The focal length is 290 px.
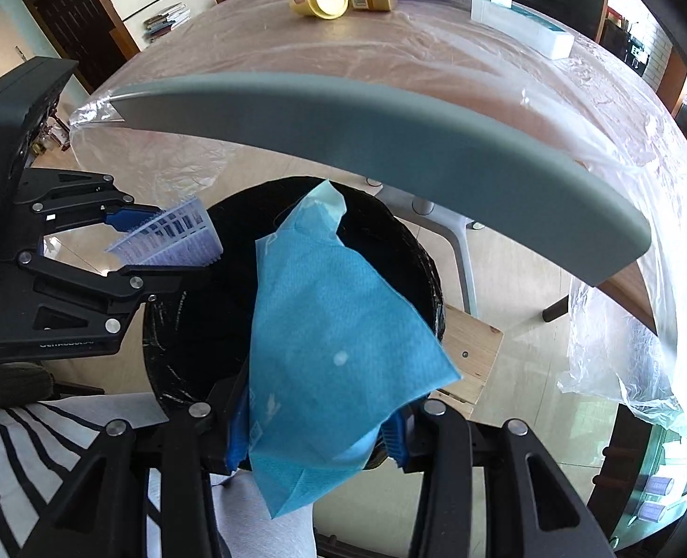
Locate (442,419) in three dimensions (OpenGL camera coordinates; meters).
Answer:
(0.029, -0.040, -0.072)

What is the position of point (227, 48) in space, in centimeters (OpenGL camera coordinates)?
(-7.7, 16.5, -14.3)

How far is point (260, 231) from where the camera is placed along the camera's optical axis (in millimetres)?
256

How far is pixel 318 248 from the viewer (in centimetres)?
9.5

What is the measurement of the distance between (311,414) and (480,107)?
0.116 metres

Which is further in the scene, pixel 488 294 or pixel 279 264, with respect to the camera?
pixel 488 294

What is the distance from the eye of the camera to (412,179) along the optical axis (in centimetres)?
9.3

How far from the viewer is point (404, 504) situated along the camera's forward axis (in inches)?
25.44

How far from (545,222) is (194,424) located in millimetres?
121

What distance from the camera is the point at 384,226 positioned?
210 millimetres

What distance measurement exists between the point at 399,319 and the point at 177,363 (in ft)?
0.720

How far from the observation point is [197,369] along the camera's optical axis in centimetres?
23.3

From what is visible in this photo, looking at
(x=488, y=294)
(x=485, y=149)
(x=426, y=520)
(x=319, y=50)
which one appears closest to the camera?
(x=426, y=520)

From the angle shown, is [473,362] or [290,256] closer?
[290,256]

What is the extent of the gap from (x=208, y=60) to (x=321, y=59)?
0.306 ft

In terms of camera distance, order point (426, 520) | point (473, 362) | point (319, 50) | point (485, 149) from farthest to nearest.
1. point (473, 362)
2. point (319, 50)
3. point (485, 149)
4. point (426, 520)

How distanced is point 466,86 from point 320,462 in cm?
14.0

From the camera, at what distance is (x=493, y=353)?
1.269 ft

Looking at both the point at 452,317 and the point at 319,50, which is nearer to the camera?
the point at 319,50

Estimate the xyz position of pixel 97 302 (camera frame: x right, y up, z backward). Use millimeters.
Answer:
(-112, -10, -96)

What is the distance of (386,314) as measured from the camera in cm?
7.9

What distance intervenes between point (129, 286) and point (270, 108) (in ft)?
0.332

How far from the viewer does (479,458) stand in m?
0.067
